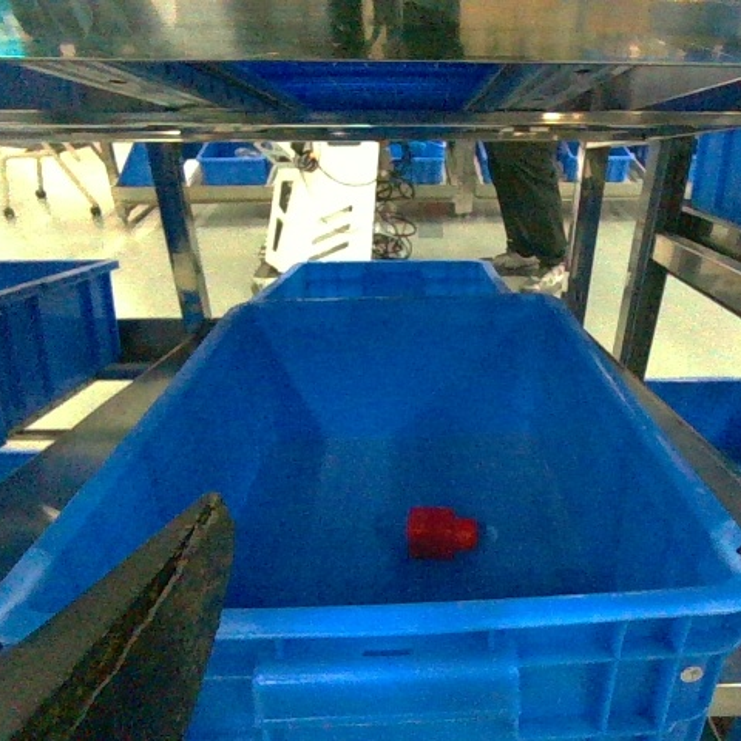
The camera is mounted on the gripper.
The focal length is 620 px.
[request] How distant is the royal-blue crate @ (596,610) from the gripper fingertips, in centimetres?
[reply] 16.4 cm from the fingertips.
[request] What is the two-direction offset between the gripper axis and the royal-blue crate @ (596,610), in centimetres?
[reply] You'd move 5.5 cm right and 12.6 cm down.
